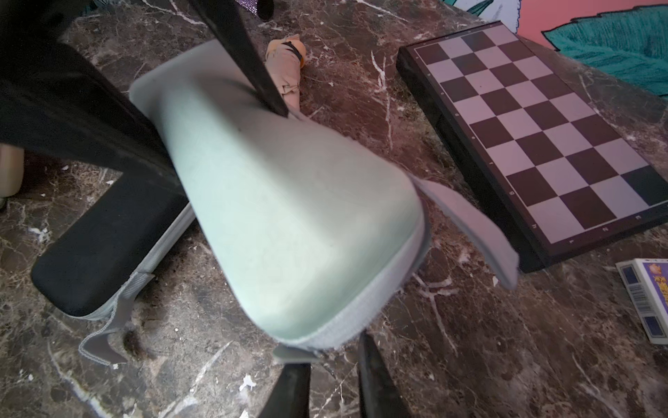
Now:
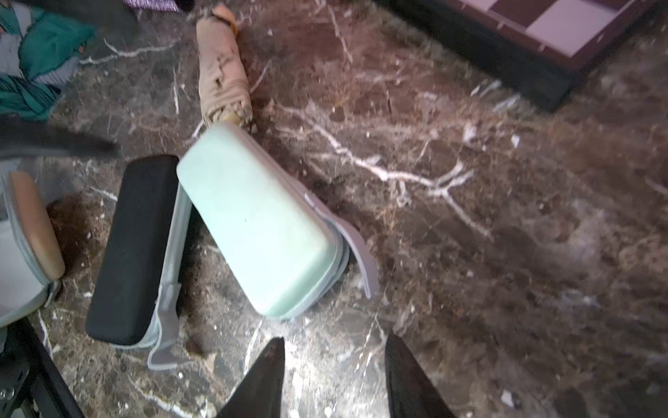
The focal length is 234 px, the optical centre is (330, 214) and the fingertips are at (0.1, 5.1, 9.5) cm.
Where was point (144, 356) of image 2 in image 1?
[78, 329]
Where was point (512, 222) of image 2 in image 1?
[475, 346]
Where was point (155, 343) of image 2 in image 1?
[99, 322]
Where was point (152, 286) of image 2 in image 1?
[127, 269]
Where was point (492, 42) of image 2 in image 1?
[501, 199]
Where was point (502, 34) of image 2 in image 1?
[511, 199]
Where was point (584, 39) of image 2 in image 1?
[561, 236]
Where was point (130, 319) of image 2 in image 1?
[89, 291]
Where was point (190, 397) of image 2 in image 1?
[117, 395]
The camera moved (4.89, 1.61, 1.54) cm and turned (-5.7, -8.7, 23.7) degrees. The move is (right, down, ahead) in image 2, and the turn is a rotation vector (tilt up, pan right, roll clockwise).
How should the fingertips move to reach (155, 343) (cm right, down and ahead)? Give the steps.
Same point in image 1: (99, 322)
Lens distortion: small
Without the rotation = (99, 322) rotated by (5.7, 8.7, -23.7) degrees = (215, 349)
Shift in x = 215 - 155 = 60 px
Pixels from centre = 215 - 330 = -115 px
Depth = (focal length * move right - pixels from centre * move ahead) / shift = (234 * 4.89 - (-115) * 1.54) / 60 = (1144.26 - (-177.1)) / 60 = 1321.36 / 60 = 22.0 cm
Right of the camera ≈ -16.5 cm
Down from the camera ≈ 11.2 cm
Offset = (right, down, depth) - fingertips = (-16.5, 11.2, 22.0) - (0.1, 5.1, 9.5) = (-16.6, 6.1, 12.5) cm
Would the fingertips close on that exact spot? no
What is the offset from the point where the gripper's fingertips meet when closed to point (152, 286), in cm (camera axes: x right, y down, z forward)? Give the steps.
Same point in image 1: (127, 269)
Lens distortion: small
Without the rotation = (127, 269) rotated by (5.7, 8.7, -23.7) degrees = (215, 301)
Shift in x = 215 - 152 = 63 px
Pixels from centre = 215 - 330 = -115 px
Depth = (focal length * move right - pixels from centre * move ahead) / shift = (234 * 4.89 - (-115) * 1.54) / 63 = (1144.26 - (-177.1)) / 63 = 1321.36 / 63 = 21.0 cm
Right of the camera ≈ -16.0 cm
Down from the camera ≈ 5.9 cm
Offset = (right, down, depth) - fingertips = (-16.0, 5.9, 21.0) - (0.1, 5.1, 9.5) = (-16.1, 0.8, 11.5) cm
Would the fingertips close on that exact spot? no
